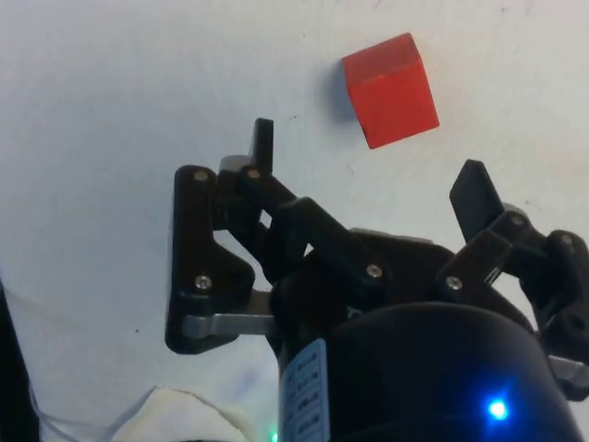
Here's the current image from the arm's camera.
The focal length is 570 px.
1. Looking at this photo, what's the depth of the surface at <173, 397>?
~63.2 cm
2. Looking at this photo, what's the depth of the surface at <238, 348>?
~58.6 cm
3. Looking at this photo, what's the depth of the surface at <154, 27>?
~39.2 cm
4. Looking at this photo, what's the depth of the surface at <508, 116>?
~42.9 cm
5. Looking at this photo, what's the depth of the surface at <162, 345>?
~58.6 cm
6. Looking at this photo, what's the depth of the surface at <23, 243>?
~50.7 cm
